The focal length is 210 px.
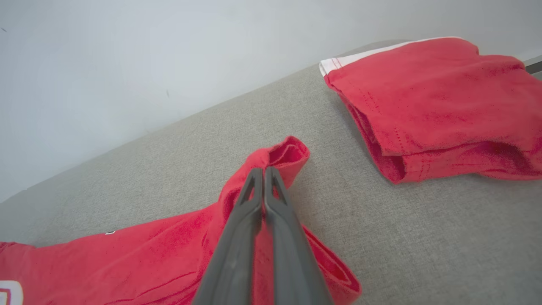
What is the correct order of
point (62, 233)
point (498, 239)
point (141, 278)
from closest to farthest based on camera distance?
point (498, 239)
point (141, 278)
point (62, 233)

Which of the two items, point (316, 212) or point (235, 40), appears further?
point (235, 40)

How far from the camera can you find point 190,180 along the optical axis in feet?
0.797

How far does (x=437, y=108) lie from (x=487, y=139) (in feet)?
0.117

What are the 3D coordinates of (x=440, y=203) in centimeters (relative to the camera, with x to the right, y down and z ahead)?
(12.2, 2.6, 14.7)

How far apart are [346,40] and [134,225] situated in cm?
49.7

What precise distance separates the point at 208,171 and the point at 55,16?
442 mm

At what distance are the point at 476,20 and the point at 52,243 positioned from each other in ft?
2.773

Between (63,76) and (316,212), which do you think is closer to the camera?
(316,212)

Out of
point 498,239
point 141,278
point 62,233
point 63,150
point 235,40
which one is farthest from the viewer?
point 63,150

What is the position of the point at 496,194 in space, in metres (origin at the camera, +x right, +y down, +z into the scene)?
(0.158, 0.019, 0.138)

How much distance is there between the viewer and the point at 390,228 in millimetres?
147

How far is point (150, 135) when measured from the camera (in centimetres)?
36.9

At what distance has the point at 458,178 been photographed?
0.153m

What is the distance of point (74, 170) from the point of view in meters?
0.392

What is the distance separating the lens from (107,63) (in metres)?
0.421

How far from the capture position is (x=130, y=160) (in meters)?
0.328

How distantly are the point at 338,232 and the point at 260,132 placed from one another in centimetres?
15.1

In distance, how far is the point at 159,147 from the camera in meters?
0.324

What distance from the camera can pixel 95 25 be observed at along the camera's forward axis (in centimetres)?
37.2

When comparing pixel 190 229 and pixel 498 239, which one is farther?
pixel 190 229

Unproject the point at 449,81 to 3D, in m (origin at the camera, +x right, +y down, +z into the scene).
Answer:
(0.136, -0.066, 0.154)

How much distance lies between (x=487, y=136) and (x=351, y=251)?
11.3cm
